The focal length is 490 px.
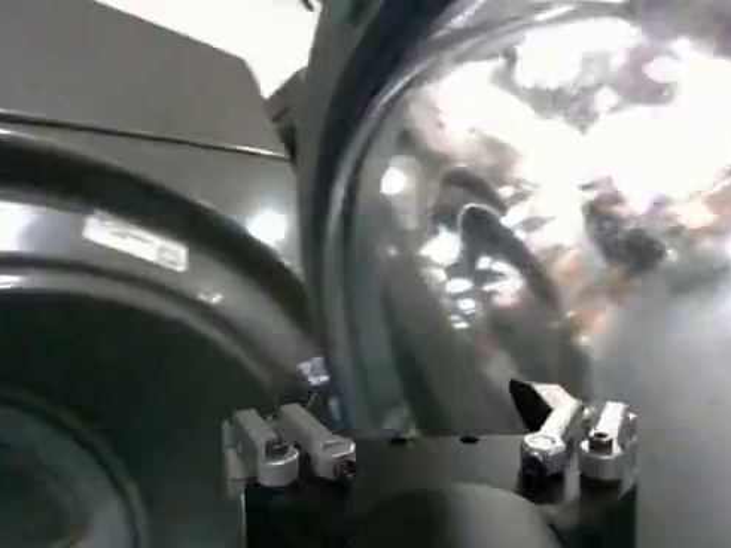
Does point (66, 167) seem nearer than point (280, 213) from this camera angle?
Yes

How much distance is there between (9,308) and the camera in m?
0.319

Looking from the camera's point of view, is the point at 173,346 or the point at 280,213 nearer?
the point at 173,346

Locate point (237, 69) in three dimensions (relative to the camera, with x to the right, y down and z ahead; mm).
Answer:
(-147, -237, 583)

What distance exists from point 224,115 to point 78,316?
0.881 feet

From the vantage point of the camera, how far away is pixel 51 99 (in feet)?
1.240

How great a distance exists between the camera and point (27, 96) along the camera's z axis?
0.365 metres

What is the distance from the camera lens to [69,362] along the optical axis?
1.120ft

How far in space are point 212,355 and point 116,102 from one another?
0.734 feet

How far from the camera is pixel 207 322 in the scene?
39.9 centimetres

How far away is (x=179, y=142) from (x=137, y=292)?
159 millimetres

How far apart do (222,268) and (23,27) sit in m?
0.226

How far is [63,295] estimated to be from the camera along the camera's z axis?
13.31 inches

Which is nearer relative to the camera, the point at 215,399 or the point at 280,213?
the point at 215,399

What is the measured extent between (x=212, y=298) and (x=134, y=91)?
0.647ft

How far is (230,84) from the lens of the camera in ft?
1.832

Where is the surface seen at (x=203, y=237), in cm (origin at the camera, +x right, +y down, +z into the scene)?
(-13.6, -3.1, 42.7)

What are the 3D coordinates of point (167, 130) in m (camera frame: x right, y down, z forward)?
(-0.175, -0.128, 0.453)

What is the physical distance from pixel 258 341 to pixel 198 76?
0.942ft

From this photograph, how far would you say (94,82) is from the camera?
41.5 cm

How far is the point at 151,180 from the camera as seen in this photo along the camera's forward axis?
0.414m
